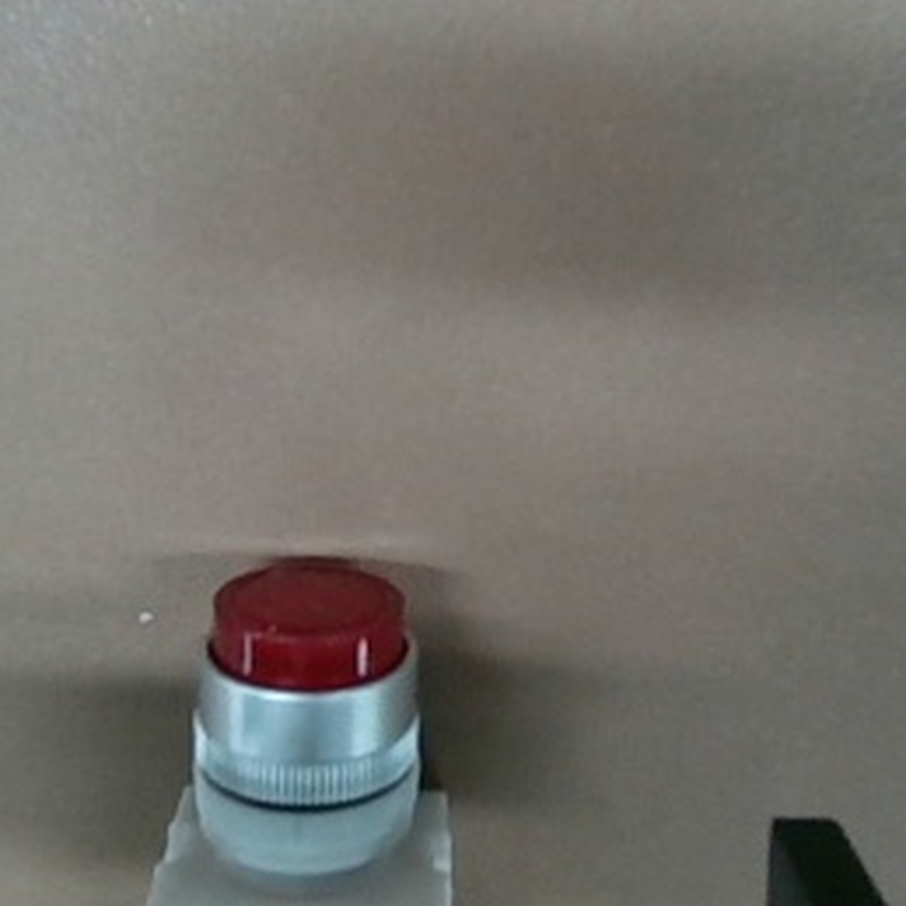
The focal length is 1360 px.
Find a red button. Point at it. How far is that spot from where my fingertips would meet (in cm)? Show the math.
Where the fingertips would meet: pixel (370, 895), depth ≈ 16.4 cm
Red button: pixel (299, 627), depth ≈ 15.9 cm
Ahead = object depth - fingertip depth = 15.9 - 16.4 = -0.5 cm
Right of the fingertips ≈ -0.8 cm
Down from the fingertips ≈ -3.3 cm
Straight-line distance = sqrt(ahead^2 + right^2 + down^2) = sqrt((-0.5)^2 + (-0.8)^2 + (-3.3)^2) = 3.4 cm
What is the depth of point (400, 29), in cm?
16.2
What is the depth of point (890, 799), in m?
0.189
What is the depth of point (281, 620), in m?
0.161
